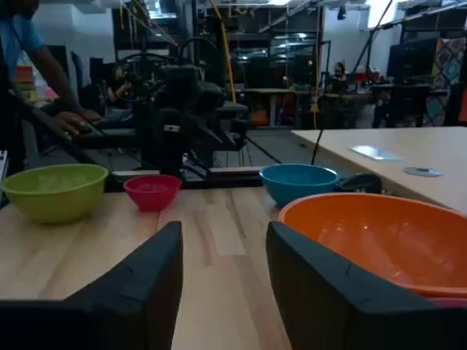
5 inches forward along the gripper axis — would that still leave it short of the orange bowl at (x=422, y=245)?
Yes
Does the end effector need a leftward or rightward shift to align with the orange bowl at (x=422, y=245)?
right
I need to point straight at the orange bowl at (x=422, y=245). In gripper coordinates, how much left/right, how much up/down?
10.6 inches right, then 6.0 inches down
